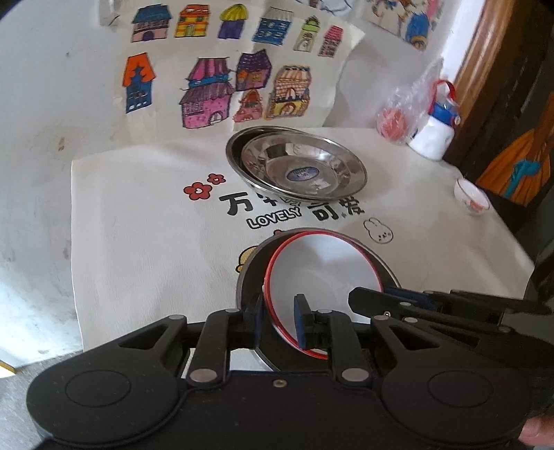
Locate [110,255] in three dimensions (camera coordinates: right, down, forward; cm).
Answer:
(-15.5, 1.6, 20.1)

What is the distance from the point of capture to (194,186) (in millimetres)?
284

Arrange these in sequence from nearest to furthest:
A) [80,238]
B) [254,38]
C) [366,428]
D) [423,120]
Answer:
[366,428] < [80,238] < [254,38] < [423,120]

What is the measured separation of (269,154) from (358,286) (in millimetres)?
221

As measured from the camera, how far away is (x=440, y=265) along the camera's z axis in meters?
0.293

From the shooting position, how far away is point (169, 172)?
0.289m

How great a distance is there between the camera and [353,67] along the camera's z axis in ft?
1.314

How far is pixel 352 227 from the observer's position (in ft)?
0.979

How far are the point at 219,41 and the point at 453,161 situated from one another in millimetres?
735

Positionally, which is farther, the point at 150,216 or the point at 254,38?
the point at 254,38

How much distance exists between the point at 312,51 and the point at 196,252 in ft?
1.190

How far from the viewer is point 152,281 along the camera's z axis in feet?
0.646

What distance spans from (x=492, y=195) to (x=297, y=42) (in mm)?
1033

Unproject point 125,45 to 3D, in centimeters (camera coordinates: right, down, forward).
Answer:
(-18.3, -22.9, 20.1)

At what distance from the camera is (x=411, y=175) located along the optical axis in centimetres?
44.1

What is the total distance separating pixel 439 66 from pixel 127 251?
0.674 meters

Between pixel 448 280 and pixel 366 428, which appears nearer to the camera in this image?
pixel 366 428

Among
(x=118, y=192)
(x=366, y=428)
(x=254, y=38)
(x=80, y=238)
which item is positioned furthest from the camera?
(x=254, y=38)

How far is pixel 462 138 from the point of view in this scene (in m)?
0.567

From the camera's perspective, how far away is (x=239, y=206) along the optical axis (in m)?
0.278

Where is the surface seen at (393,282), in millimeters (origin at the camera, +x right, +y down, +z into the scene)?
(88, 34, 185)

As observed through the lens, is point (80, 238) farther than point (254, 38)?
No

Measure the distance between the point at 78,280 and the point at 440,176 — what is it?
2.110 feet
